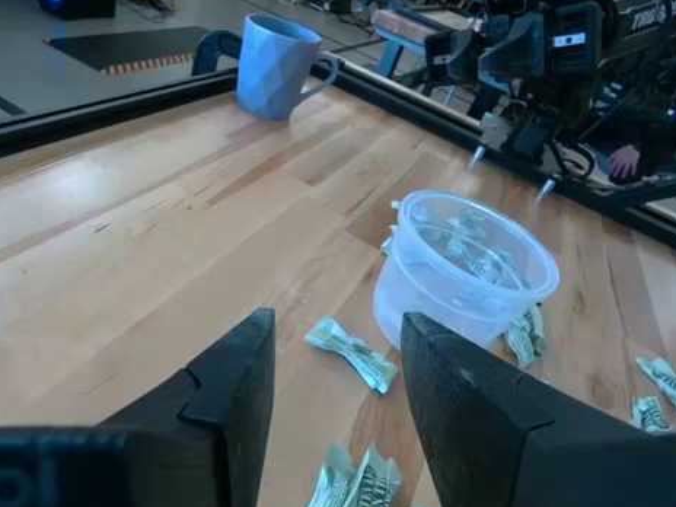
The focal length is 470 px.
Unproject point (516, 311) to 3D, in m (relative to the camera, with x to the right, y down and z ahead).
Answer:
(0.108, 0.035, 0.295)

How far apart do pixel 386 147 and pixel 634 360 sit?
36.3 cm

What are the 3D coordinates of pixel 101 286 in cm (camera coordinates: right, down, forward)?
(-14.6, 2.0, 27.9)

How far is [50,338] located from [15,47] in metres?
3.167

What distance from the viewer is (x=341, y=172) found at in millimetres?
517

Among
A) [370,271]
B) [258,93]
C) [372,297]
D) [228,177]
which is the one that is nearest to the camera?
[372,297]

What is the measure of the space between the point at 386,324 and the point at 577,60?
36.1 cm

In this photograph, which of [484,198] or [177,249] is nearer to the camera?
[177,249]

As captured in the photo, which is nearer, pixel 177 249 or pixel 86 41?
pixel 177 249

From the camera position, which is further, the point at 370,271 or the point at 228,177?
the point at 228,177

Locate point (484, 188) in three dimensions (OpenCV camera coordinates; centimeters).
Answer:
(18.7, -8.4, 62.4)

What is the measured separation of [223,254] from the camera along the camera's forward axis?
342 millimetres

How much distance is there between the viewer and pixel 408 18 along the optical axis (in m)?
1.765

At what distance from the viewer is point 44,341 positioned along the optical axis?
0.237 m

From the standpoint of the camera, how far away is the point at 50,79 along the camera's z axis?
7.899 ft

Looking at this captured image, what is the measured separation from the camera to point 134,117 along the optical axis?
460 mm

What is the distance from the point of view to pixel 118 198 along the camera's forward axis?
0.351 meters

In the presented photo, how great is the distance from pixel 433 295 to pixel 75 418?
0.209 meters

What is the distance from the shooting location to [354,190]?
1.626 feet

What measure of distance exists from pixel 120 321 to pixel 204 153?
23.1cm

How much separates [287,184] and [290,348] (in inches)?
8.16

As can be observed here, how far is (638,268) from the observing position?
0.582 metres

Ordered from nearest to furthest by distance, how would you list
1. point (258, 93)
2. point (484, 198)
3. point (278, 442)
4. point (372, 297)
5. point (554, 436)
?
point (554, 436) → point (278, 442) → point (372, 297) → point (258, 93) → point (484, 198)
